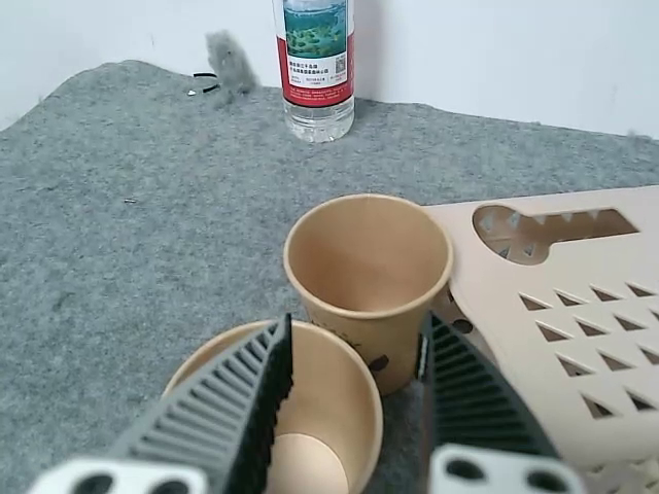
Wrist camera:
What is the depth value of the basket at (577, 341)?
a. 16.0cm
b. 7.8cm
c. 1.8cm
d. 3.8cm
a

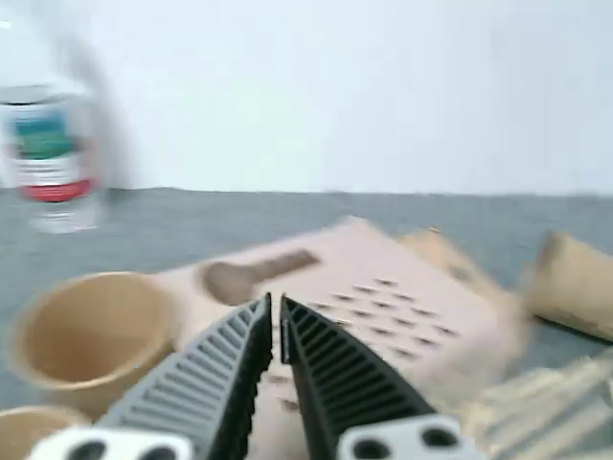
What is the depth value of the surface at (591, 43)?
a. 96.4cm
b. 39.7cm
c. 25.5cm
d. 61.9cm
b

